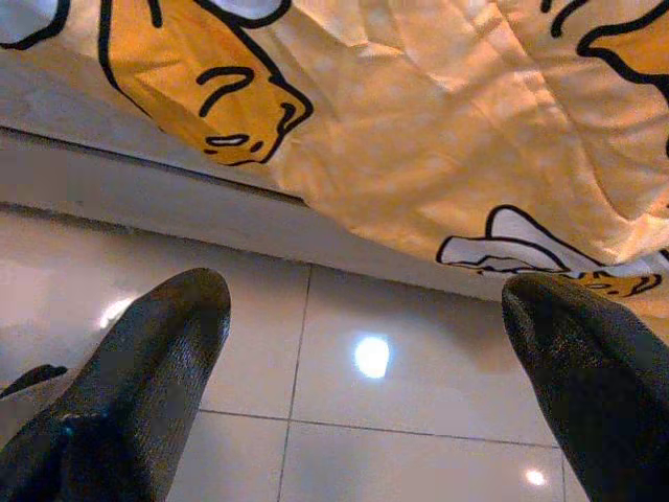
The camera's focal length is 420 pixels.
Q1. Pick the farther one: the spot at column 429, row 317 or the spot at column 123, row 48.
A1. I'd go with the spot at column 429, row 317.

Q2. How far away does the spot at column 591, row 82 sit from the point where this was shot?
A2. Its depth is about 24.3 centimeters.

Q3. In terms of depth, which comes first from the camera: the spot at column 404, row 240 or the spot at column 600, row 194?
A3. The spot at column 600, row 194 is closest.

